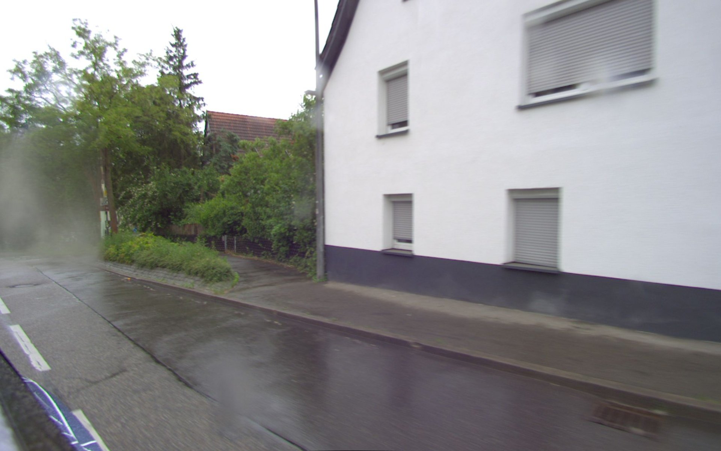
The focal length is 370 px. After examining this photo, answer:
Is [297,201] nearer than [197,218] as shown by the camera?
Yes

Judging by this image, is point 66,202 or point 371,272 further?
point 66,202

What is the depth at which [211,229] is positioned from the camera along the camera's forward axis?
18194 mm

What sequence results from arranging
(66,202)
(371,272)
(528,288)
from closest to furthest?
(528,288) → (371,272) → (66,202)

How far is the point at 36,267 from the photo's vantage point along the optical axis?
18.6m

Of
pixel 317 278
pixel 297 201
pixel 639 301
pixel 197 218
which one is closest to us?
pixel 639 301

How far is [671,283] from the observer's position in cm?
411

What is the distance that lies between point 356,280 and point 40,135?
22.1 meters

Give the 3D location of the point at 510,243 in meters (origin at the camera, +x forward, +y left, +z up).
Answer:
(5.54, -2.31, -0.28)

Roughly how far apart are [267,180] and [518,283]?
9.92m

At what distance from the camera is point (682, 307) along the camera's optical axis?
4.06 meters

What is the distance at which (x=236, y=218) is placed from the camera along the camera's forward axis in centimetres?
1750

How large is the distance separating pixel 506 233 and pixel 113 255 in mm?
16134

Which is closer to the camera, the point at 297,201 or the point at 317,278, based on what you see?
the point at 317,278

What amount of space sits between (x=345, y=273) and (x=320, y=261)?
2.32ft

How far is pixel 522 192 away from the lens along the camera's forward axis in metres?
5.46

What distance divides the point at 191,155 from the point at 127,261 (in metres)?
15.0

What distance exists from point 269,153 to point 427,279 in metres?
9.42

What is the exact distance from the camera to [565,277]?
496cm

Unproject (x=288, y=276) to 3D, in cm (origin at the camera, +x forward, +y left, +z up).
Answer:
(1009, 179, -135)

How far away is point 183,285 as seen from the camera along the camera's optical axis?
31.2ft

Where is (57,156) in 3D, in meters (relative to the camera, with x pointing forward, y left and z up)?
(20.56, 16.30, 3.60)

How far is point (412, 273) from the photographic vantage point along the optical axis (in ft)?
22.4
